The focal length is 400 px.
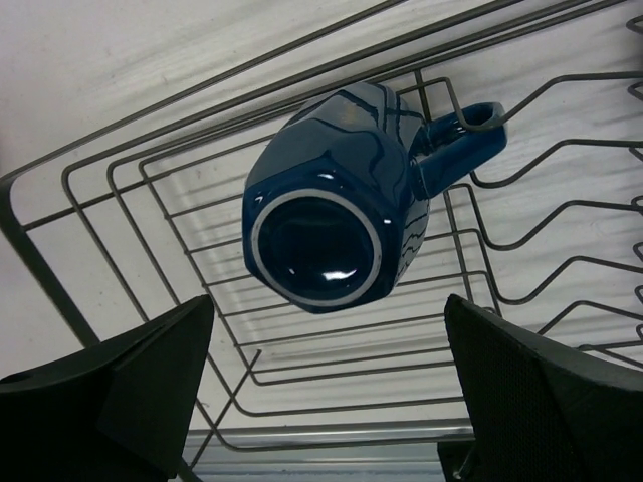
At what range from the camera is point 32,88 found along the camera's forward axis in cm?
27.9

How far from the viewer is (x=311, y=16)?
0.223 metres

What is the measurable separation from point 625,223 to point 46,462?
0.969 feet

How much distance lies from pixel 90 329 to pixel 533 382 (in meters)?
0.230

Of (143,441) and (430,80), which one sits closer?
(143,441)

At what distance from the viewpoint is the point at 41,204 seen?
32.7cm

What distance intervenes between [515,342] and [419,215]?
0.065 m

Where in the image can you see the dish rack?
(122, 192)

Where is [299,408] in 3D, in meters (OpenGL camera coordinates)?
(-0.029, -0.156, -0.381)

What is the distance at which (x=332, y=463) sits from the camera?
0.406 metres

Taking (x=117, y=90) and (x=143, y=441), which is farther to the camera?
(x=117, y=90)

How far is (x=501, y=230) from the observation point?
0.260m

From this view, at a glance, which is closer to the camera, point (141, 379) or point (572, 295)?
point (141, 379)

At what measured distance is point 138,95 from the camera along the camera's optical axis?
0.873ft

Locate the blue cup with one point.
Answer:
(337, 236)

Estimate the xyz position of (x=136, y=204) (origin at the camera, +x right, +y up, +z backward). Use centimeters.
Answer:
(-15.2, 3.4, -30.8)

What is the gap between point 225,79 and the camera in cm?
25.0

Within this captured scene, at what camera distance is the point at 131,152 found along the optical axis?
0.943 ft
